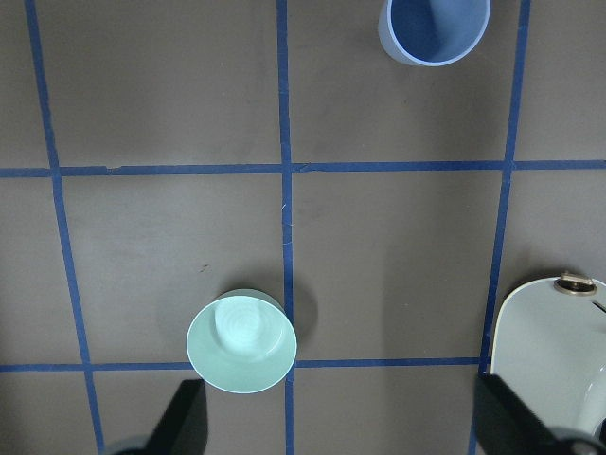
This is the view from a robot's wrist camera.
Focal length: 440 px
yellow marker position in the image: Not found
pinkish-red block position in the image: Pinkish-red block not visible
